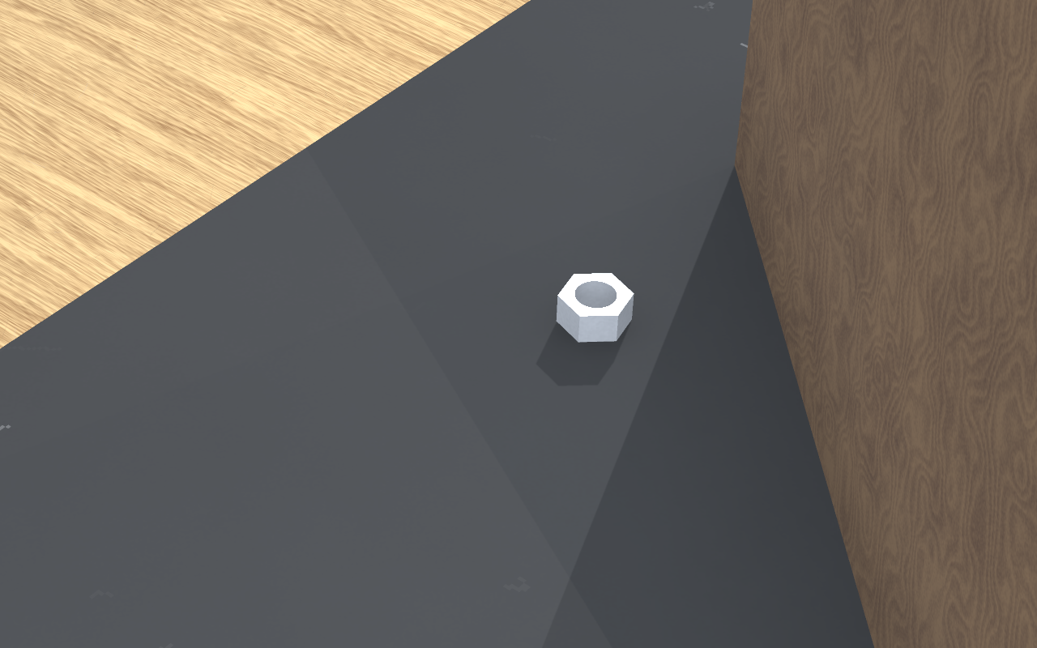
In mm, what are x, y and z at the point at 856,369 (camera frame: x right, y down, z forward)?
(57, 8, 387)

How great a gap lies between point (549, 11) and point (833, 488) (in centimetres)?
16.6

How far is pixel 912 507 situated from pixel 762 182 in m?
0.118

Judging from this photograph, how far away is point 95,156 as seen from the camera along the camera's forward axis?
6.122 feet

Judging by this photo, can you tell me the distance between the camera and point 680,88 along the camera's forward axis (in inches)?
20.01

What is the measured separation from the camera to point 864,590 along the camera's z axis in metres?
0.389

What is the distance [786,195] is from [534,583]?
0.095 m

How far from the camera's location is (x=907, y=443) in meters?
0.357

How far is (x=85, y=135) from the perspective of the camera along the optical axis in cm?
188.8

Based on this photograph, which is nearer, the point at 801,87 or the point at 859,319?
the point at 859,319

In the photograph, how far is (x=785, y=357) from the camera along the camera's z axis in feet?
1.442

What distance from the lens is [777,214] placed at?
44.6 centimetres

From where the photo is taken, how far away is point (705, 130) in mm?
496

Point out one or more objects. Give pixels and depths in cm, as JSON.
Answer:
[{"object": "nut", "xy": [595, 307], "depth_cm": 44.9}]

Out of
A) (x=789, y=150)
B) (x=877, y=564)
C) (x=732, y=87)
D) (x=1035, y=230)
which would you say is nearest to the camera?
(x=1035, y=230)

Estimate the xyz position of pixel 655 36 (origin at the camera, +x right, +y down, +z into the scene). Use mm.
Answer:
(31, -66, 524)

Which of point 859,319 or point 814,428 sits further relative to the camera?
point 814,428

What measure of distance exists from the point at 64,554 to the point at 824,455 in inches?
5.36
